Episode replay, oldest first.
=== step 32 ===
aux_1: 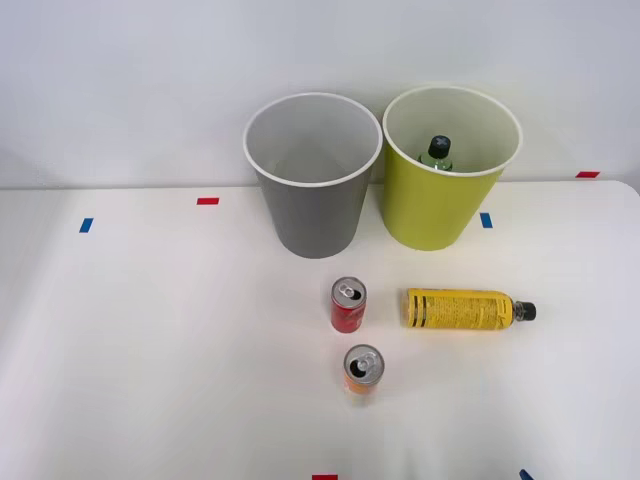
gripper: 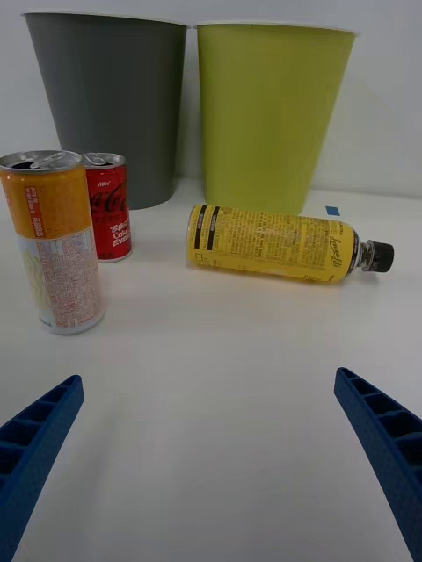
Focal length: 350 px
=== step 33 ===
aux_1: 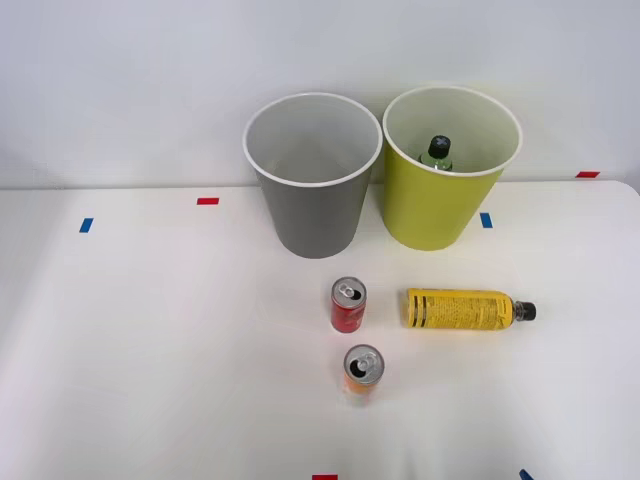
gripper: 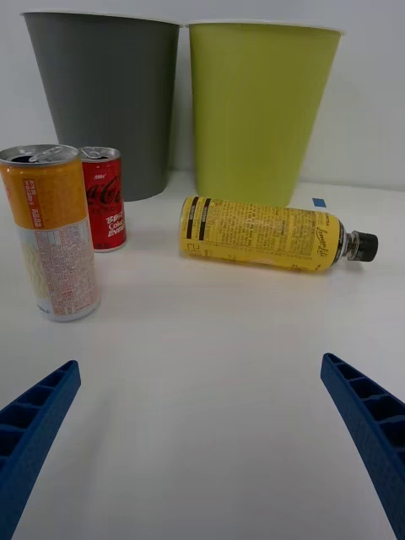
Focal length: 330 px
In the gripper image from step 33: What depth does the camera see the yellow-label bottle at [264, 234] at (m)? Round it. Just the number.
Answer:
0.33
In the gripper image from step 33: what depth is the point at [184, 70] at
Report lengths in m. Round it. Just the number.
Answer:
0.53
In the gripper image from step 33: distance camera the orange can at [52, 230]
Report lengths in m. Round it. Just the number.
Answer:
0.23
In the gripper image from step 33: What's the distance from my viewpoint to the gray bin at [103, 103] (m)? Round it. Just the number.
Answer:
0.40
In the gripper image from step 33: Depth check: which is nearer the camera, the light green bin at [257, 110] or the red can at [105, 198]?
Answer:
red can
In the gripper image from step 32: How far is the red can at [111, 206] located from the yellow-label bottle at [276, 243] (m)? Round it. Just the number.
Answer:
0.17
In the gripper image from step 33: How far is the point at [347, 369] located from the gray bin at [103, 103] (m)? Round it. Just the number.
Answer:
0.41
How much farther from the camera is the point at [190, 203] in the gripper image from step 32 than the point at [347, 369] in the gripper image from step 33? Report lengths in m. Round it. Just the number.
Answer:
0.41
